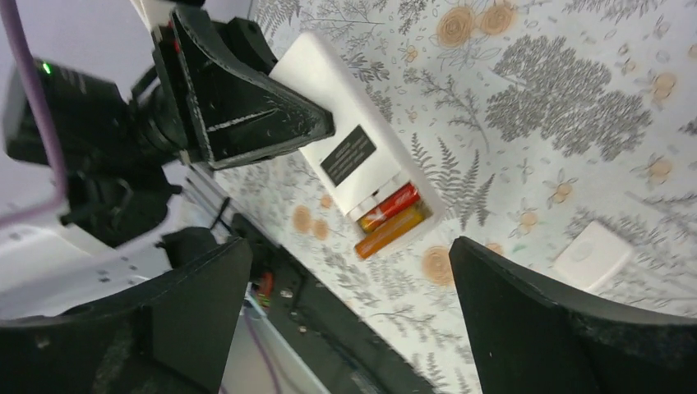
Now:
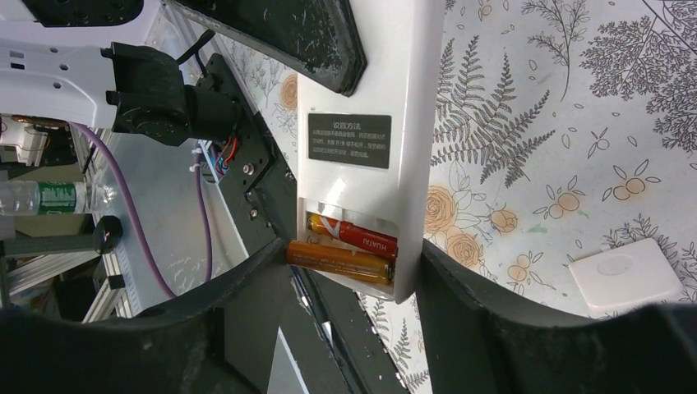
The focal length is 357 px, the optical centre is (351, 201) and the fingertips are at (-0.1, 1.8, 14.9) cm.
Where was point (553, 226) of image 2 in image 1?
[527, 240]
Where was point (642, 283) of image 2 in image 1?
[606, 255]
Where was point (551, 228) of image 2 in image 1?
[527, 243]
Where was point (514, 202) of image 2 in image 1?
[492, 235]
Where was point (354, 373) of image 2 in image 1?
out of view
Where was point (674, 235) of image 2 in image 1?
[607, 212]
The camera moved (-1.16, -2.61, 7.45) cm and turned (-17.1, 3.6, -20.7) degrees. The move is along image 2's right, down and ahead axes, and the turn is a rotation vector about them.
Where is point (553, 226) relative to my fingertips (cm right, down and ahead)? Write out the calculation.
In image 1: (527, 240)
Lens distortion: small
Without the rotation = (527, 240) rotated by (17.1, -3.6, 20.7) degrees = (493, 189)
Parallax in x = 493 - 553 = -60 px
Pixels from centre = 493 - 351 = 142 px
Depth = (focal length * move right - pixels from centre * move ahead) / parallax = (357 * (-1.16) - 142 * 7.45) / (-60) = (-414.12 - 1057.9) / (-60) = -1472.02 / (-60) = 24.5 cm
Right of the camera = (x - centre x) * depth / focal length = (553 - 351) * 24.5 / 357 = 13.9 cm
Down from the camera = (y - centre y) * depth / focal length = (226 - 201) * 24.5 / 357 = 1.7 cm
From the fingertips = (right, down, depth) - fingertips = (13.9, 1.7, 24.5) - (-0.1, 1.8, 14.9) = (14.0, -0.1, 9.6) cm
Between the fingers? no
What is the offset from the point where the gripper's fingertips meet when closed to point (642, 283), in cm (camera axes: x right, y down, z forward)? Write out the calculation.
In image 1: (606, 255)
Lens distortion: small
Without the rotation = (606, 255) rotated by (17.1, -3.6, 20.7) degrees = (552, 227)
Parallax in x = 552 - 642 = -90 px
Pixels from centre = 552 - 351 = 201 px
Depth = (focal length * move right - pixels from centre * move ahead) / parallax = (357 * (-1.16) - 201 * 7.45) / (-90) = (-414.12 - 1497.45) / (-90) = -1911.57 / (-90) = 21.2 cm
Right of the camera ~ 17.6 cm
Down from the camera ~ 5.0 cm
From the fingertips = (right, down, depth) - fingertips = (17.6, 5.0, 21.2) - (-0.1, 1.8, 14.9) = (17.7, 3.2, 6.3) cm
Between the fingers? no
